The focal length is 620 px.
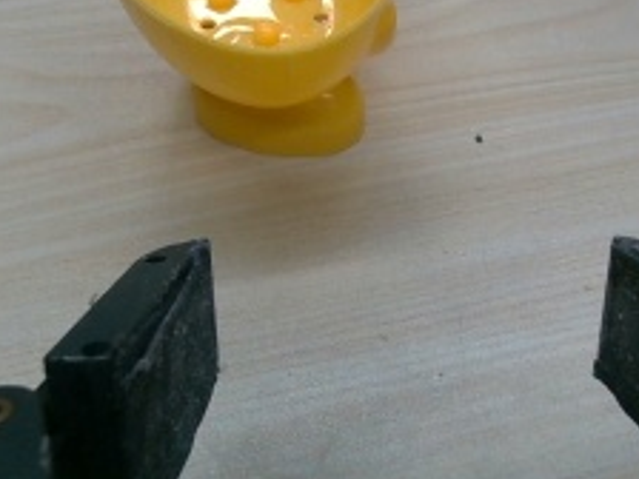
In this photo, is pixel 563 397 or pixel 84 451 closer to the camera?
pixel 84 451

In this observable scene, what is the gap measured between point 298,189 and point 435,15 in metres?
0.092

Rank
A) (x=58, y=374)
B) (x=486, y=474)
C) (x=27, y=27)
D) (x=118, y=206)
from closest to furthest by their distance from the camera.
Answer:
1. (x=58, y=374)
2. (x=486, y=474)
3. (x=118, y=206)
4. (x=27, y=27)

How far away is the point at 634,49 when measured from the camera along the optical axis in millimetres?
208

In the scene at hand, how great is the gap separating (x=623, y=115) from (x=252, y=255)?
0.410 ft

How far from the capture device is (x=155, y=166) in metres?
0.179

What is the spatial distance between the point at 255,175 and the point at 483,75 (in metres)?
0.084

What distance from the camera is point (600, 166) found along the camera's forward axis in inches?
7.03

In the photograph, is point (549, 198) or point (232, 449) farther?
point (549, 198)

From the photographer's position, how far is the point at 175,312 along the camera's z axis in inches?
3.26

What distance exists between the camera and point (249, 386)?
14.2cm

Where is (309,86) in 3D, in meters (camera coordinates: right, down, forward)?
(-0.002, -0.034, 0.140)

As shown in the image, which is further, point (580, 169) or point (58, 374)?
point (580, 169)

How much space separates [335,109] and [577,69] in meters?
0.089

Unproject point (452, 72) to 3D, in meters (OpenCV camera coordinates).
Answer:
(0.044, -0.055, 0.201)

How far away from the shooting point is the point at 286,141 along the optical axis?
17.8 cm

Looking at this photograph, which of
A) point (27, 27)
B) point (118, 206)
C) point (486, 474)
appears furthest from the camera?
point (27, 27)

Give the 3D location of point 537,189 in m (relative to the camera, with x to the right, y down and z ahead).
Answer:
(0.063, -0.014, 0.174)

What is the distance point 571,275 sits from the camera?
0.158m

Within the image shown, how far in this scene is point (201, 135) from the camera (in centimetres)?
18.5

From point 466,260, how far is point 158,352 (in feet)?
0.336

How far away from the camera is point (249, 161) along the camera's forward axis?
180 millimetres
